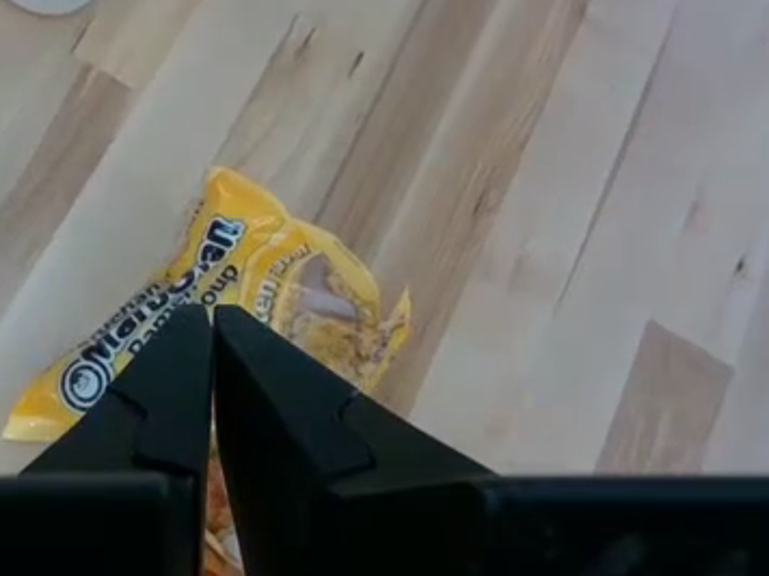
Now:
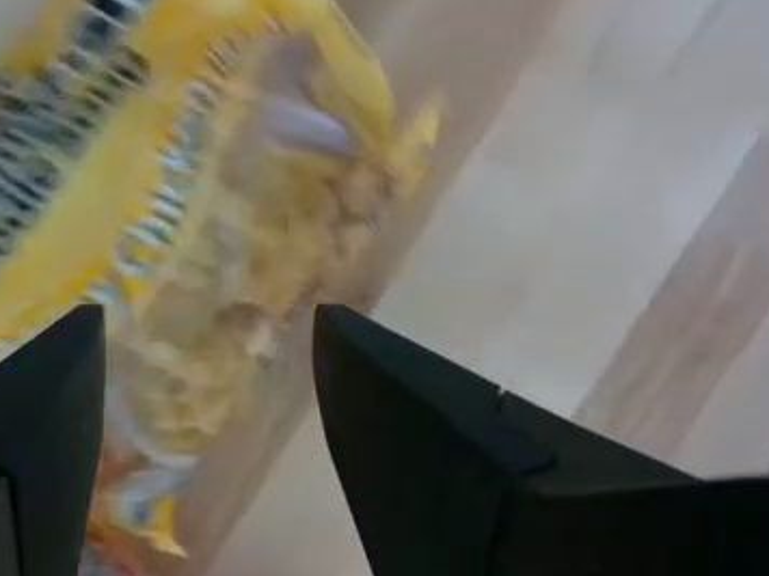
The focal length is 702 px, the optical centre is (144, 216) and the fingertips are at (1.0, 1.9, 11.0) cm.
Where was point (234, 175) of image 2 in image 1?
[291, 331]
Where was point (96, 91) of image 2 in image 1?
[212, 286]
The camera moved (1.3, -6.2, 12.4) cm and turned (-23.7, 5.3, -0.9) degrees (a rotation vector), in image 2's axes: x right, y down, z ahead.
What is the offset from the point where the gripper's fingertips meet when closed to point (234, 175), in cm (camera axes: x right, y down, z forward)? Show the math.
Match in image 1: (291, 331)
Lens distortion: small
With the camera's turn undone = (291, 331) rotated by (23.7, -5.3, 0.9) degrees = (226, 38)
Shift in y = 38 - 175 = -137 px
Pixels from centre = 38 - 216 = -178 px
Depth = (focal length * move down - pixels from centre * move ahead) / shift = (702 * (-6.2) - (-178) * 12.4) / (-137) = (-4352.4 - (-2207.2)) / (-137) = -2145.2 / (-137) = 15.7 cm
Right of the camera = (x - centre x) * depth / focal length = (234 - 144) * 15.7 / 702 = 2.0 cm
Down from the camera = (y - centre y) * depth / focal length = (175 - 216) * 15.7 / 702 = -0.9 cm
From the fingertips = (right, down, depth) - fingertips = (2.0, -0.9, 15.7) - (1.0, 1.9, 11.0) = (1.0, -2.8, 4.7) cm
Would the fingertips close on that exact spot? no
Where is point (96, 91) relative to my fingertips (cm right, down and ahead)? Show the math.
Match in image 1: (212, 286)
Lens distortion: small
With the camera's turn undone = (212, 286) rotated by (23.7, -5.3, 0.9) degrees = (149, -11)
Shift in y = -11 - 91 = -102 px
Pixels from centre = -11 - 216 = -227 px
Depth = (focal length * move down - pixels from centre * move ahead) / shift = (702 * (-6.2) - (-227) * 12.4) / (-102) = (-4352.4 - (-2814.8)) / (-102) = -1537.6 / (-102) = 15.1 cm
Right of the camera = (x - centre x) * depth / focal length = (96 - 144) * 15.1 / 702 = -1.0 cm
Down from the camera = (y - centre y) * depth / focal length = (91 - 216) * 15.1 / 702 = -2.7 cm
From the fingertips = (right, down, depth) - fingertips = (-1.0, -2.7, 15.1) - (1.0, 1.9, 11.0) = (-2.0, -4.6, 4.1) cm
Would the fingertips close on that exact spot? no
